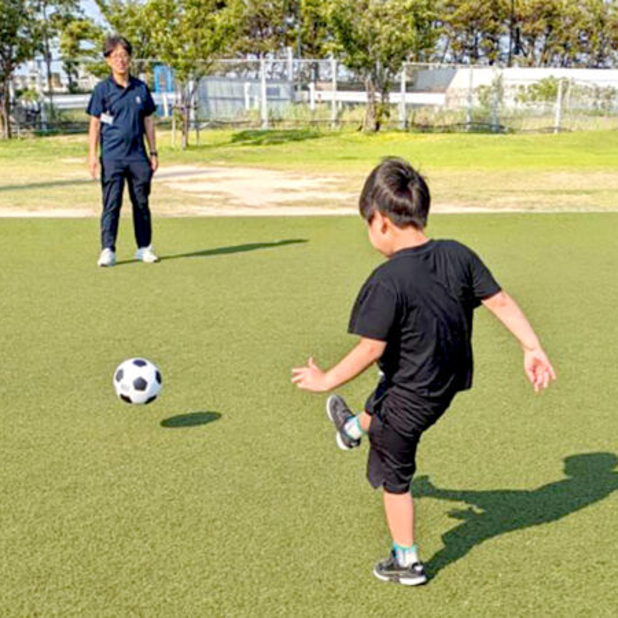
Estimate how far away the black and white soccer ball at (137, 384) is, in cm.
464.5
